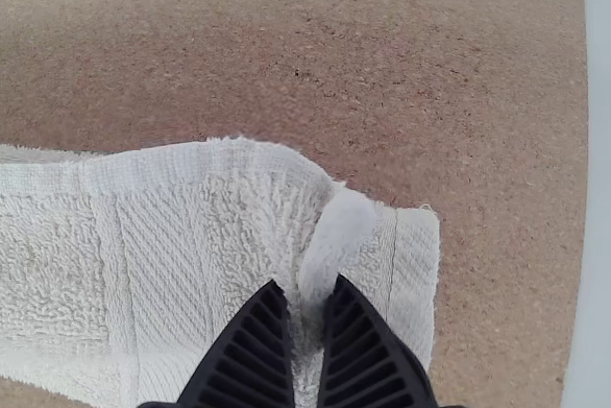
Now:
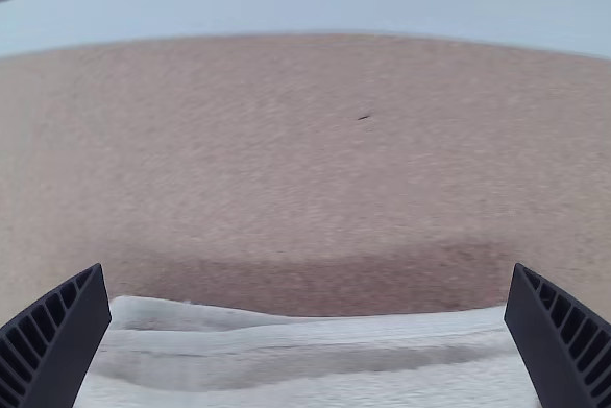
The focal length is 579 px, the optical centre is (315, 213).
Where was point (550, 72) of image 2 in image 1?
out of view
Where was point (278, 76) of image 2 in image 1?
out of view
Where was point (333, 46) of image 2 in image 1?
out of view
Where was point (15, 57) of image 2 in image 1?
out of view
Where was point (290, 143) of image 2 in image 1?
out of view
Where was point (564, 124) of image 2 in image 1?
out of view
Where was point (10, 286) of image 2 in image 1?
out of view
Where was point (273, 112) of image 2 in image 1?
out of view
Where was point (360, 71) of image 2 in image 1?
out of view
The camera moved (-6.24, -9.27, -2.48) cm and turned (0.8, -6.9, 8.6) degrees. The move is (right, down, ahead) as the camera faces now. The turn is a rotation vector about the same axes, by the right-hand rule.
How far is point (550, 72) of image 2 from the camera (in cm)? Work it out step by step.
Same point in image 1: out of view, so can't triangulate
Depth ≈ 27.0 cm
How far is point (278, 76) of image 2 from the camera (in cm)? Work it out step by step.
Same point in image 1: out of view, so can't triangulate
Depth ≈ 28.2 cm
